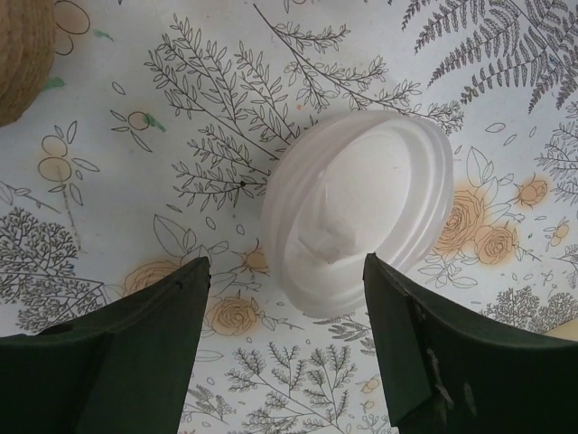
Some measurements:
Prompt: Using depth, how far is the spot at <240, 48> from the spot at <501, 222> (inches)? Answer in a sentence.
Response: From the spot at <240, 48> to the spot at <501, 222> it is 7.3 in.

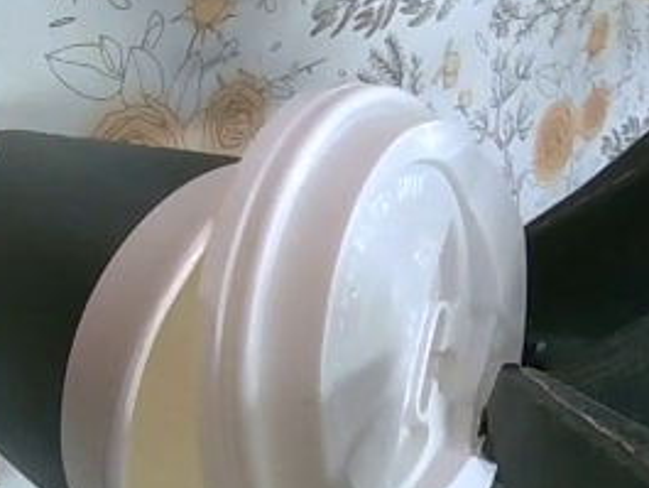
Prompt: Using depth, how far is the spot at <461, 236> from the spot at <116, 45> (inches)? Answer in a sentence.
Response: From the spot at <461, 236> to the spot at <116, 45> it is 5.0 in.

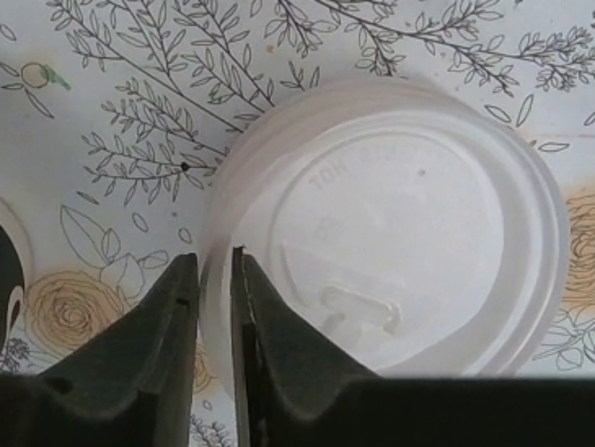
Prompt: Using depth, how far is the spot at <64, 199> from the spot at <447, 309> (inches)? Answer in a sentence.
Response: From the spot at <64, 199> to the spot at <447, 309> it is 4.8 in.

